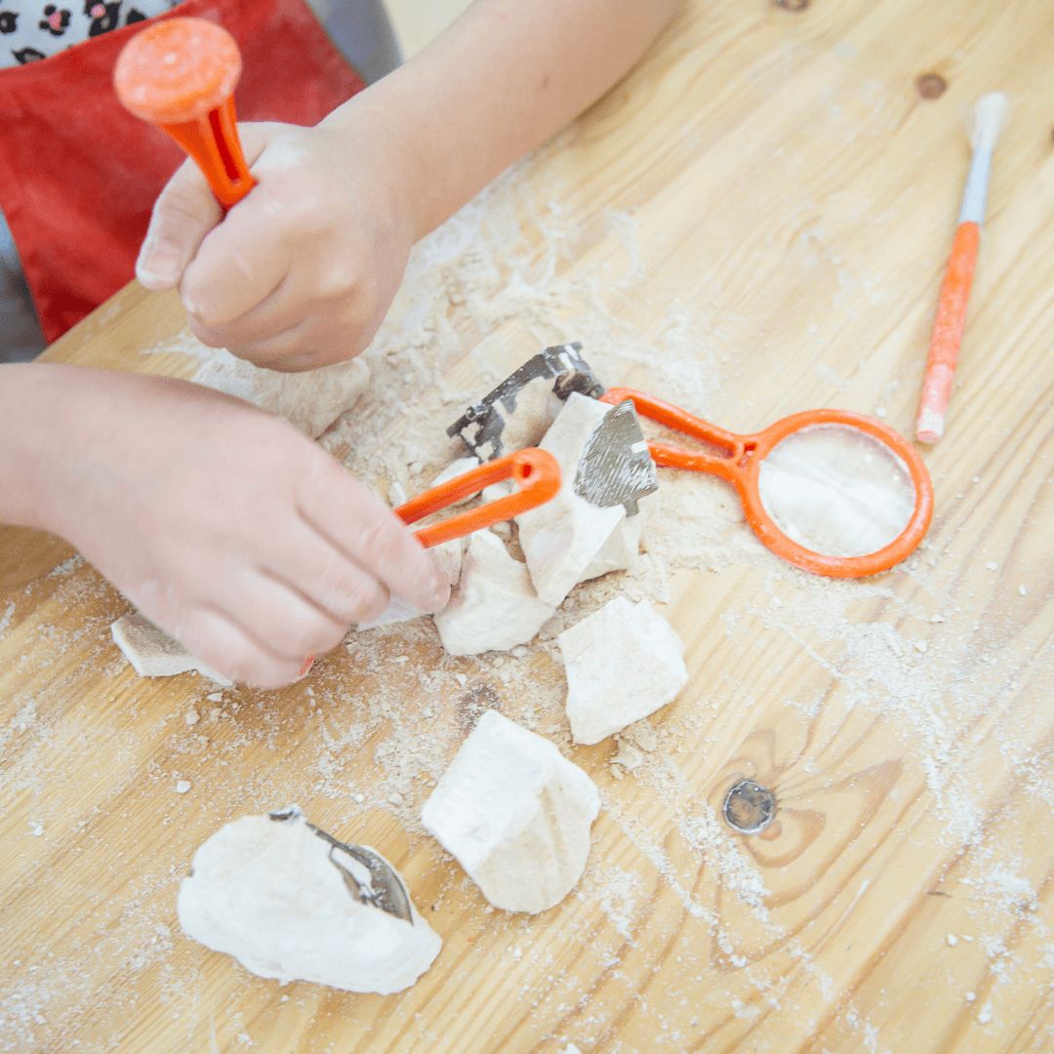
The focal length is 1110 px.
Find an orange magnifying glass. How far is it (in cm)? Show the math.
Position in the image: (809, 483)
Opposite edges: (601, 400), (926, 527)
Apparent size = √((926 - 601)² + (527 - 400)²) = 349 px
Actual size ≈ 12.3 cm
Distance from the camera = focal length × actual size / apparent size = 1110 × 12.3 / 349 = 39.1 cm
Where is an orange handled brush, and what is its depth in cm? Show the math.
Position in the image: (959, 272)
Opposite edges: (927, 439), (993, 92)
Apparent size = √((993 - 927)² + (439 - 92)²) = 353 px
Actual size ≈ 13.1 cm
Distance from the camera = focal length × actual size / apparent size = 1110 × 13.1 / 353 = 41.2 cm
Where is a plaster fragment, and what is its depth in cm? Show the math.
Position in the image: (513, 816)
Opposite edges: (479, 719), (549, 907)
Apparent size = √((549 - 479)² + (907 - 719)²) = 201 px
Actual size ≈ 6.2 cm
Distance from the camera = focal length × actual size / apparent size = 1110 × 6.2 / 201 = 34.2 cm
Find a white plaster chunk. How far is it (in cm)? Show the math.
Position in the image: (300, 910)
Opposite edges: (194, 861), (430, 964)
Apparent size = √((430 - 194)² + (964 - 861)²) = 257 px
Actual size ≈ 7.7 cm
Distance from the camera = focal length × actual size / apparent size = 1110 × 7.7 / 257 = 33.3 cm
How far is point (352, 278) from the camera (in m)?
0.36
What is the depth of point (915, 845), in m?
0.35
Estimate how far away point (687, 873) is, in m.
0.35
